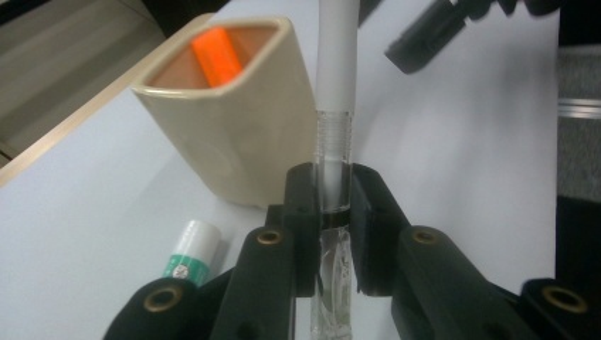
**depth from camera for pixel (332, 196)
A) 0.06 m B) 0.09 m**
B

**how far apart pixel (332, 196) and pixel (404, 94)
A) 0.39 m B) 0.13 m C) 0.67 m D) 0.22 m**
D

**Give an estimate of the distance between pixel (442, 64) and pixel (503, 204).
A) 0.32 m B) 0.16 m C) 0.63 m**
B

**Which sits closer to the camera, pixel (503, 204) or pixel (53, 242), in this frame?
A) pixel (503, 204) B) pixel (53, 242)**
A

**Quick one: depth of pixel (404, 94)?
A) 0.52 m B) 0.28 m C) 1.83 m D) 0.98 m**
B

